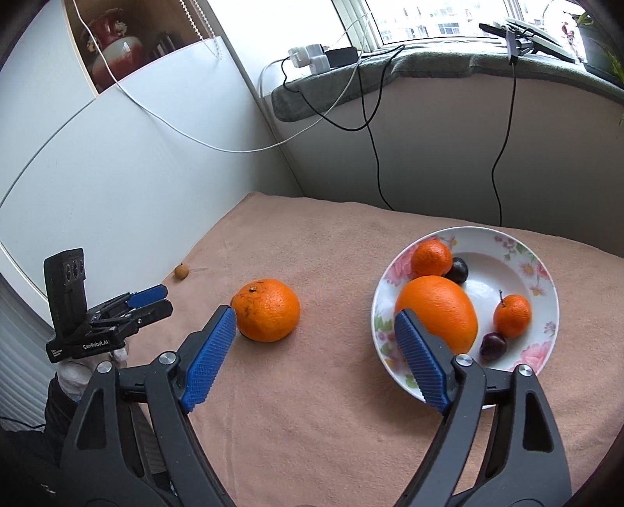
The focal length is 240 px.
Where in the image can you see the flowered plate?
(523,250)

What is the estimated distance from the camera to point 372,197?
1.694 ft

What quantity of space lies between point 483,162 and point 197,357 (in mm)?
429

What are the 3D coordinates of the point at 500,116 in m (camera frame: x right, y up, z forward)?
(0.273, 0.191, 0.231)

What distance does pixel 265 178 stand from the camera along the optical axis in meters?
0.58

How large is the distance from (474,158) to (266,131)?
0.47 m

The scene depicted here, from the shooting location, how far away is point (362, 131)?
40.6 cm

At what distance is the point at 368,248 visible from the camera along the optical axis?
298 millimetres

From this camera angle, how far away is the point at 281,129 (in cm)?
53.0

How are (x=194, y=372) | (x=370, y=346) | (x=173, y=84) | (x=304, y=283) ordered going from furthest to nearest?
(x=173, y=84)
(x=304, y=283)
(x=370, y=346)
(x=194, y=372)

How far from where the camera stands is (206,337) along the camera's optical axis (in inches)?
3.30

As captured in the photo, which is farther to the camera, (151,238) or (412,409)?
(151,238)

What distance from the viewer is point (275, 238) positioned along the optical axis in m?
0.39

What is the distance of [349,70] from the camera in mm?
330

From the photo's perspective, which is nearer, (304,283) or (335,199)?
(304,283)

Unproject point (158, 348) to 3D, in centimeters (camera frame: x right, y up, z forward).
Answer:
(-25.4, -16.7, 30.7)

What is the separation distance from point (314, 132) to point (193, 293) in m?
0.40

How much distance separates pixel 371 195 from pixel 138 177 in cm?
48.3
